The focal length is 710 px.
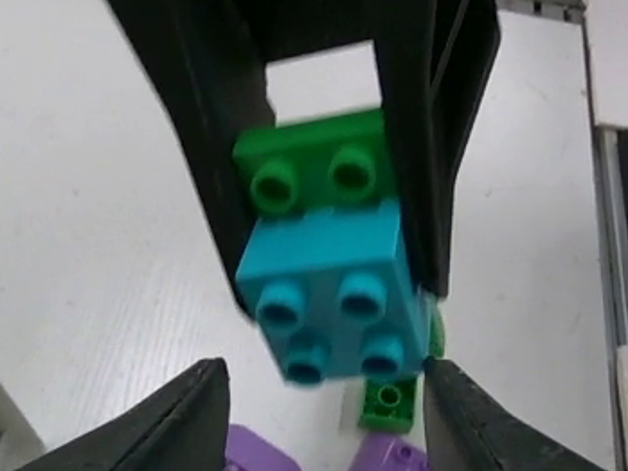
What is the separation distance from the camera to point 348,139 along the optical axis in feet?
0.448

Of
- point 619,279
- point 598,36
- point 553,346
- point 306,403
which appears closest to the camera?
point 306,403

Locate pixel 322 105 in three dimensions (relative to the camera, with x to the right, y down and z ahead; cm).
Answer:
(0.8, -10.2, 56.7)

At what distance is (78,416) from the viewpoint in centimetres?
40.5

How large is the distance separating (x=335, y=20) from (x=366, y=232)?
72mm

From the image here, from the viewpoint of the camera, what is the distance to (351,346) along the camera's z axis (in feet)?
0.453

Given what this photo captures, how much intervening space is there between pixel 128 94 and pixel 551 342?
14.24 inches

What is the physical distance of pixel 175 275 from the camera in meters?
0.465

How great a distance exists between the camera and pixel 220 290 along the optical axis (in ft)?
1.514

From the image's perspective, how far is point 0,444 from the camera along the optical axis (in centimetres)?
36.6

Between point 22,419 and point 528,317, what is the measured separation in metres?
0.316

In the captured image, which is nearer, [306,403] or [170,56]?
[170,56]

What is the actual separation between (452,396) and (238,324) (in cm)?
34.2

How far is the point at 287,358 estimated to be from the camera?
139mm

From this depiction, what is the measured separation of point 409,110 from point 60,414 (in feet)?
1.127

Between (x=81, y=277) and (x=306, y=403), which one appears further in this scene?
(x=81, y=277)

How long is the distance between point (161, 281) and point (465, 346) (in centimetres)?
20.2

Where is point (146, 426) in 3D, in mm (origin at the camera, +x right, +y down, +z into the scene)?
(-25, 28, 103)

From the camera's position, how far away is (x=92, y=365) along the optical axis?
42.4 centimetres

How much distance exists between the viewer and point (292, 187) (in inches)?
5.49

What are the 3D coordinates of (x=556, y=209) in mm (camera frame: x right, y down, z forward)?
(183, -19, 526)

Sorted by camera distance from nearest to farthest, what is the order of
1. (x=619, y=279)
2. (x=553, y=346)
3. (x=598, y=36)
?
(x=553, y=346)
(x=619, y=279)
(x=598, y=36)

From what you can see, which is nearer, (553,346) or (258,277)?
(258,277)
